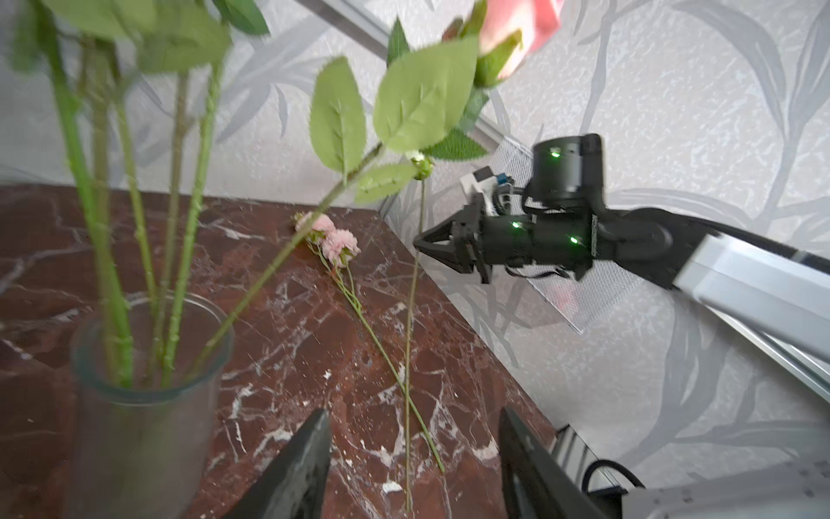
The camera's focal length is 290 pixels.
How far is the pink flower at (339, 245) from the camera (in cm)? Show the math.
Physical size: about 7.0 cm
Edge pixels: (326, 258), (352, 234)
Size in pixels = sqrt((352 - 326)^2 + (258 - 234)^2) = 35 px
Depth = focal length * physical size / size in pixels = 290 * 7.0 / 35 = 58.0 cm
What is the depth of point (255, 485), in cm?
6.5
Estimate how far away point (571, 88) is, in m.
0.616
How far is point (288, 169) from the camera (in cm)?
66.2
